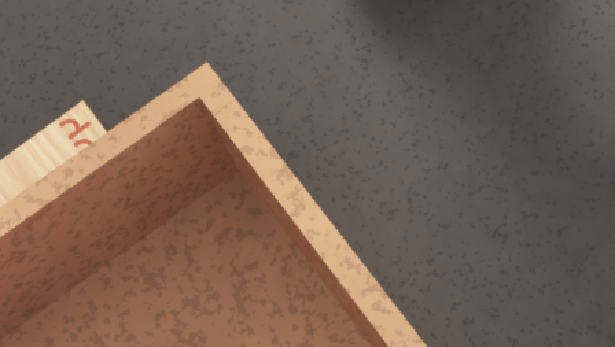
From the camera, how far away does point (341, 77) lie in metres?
0.557

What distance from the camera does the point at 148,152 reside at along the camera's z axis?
1.602 ft

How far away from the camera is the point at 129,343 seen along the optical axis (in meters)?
0.525

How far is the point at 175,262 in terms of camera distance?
53.5cm

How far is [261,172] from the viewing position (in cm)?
46.4

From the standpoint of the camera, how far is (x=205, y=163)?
20.56 inches
